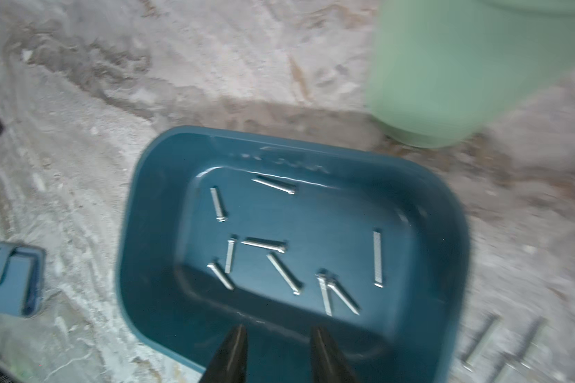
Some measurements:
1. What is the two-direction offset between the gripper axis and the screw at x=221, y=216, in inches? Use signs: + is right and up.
-2.5, -1.1
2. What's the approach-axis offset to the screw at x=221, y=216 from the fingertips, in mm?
144
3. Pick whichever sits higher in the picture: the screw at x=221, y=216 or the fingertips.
the screw at x=221, y=216
